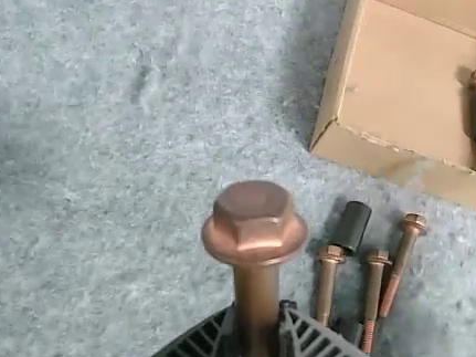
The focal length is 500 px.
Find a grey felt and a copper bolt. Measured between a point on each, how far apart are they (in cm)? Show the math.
Grey felt: pixel (92, 111), depth: about 32.6 cm
Copper bolt: pixel (379, 260), depth: about 32.5 cm
Offset across the image: about 21.1 cm
Depth offset = 32.6 - 32.5 = 0.1 cm
Distance = sqrt(offset across the image^2 + depth offset^2) = sqrt(21.1^2 + 0.1^2) = 21.1 cm
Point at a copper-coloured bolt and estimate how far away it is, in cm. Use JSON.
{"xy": [254, 232], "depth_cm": 9.9}
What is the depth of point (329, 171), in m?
0.35
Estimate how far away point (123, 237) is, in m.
0.31
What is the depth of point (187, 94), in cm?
34.3
